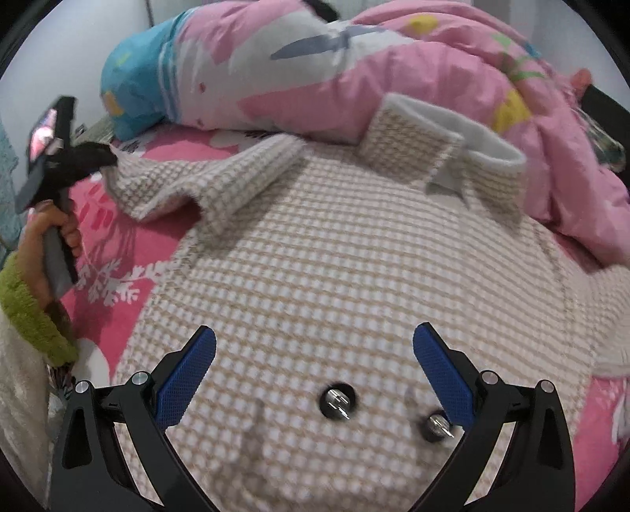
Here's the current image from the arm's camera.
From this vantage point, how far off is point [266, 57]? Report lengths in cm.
Around 23.9 centimeters.
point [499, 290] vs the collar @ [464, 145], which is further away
I'd go with the collar @ [464, 145].
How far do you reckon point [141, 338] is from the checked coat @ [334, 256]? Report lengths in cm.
Somewhere around 19.1 centimeters.
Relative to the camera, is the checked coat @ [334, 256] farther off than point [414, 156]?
Nope
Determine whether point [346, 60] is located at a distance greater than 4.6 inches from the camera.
Yep
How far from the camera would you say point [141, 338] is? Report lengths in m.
About 0.169 meters from the camera.
